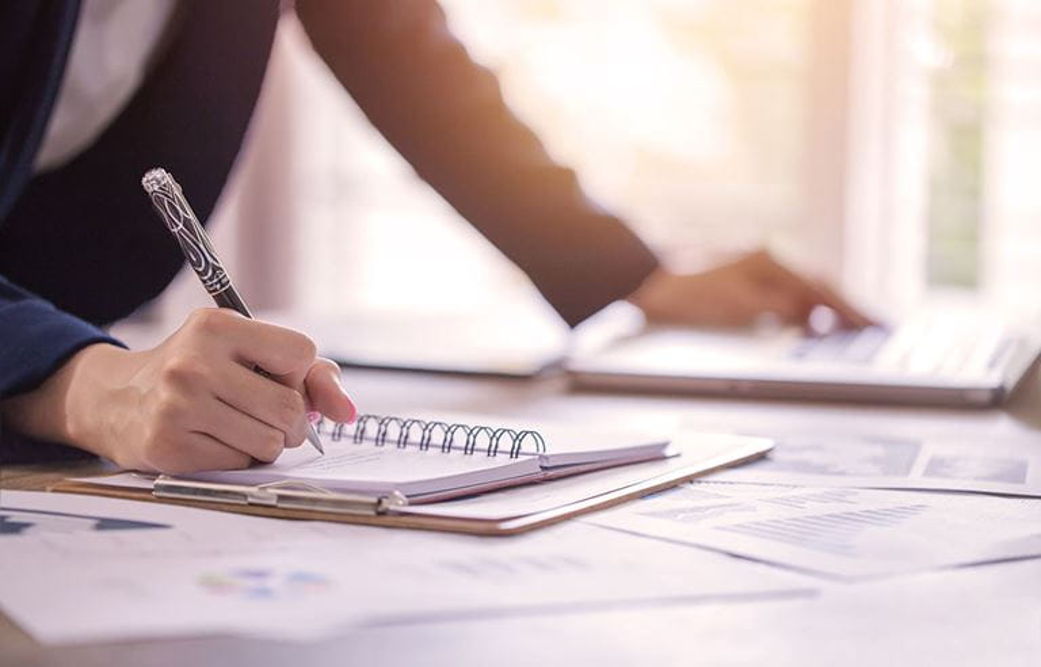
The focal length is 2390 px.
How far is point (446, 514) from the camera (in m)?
1.12
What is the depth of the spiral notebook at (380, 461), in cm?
119.0
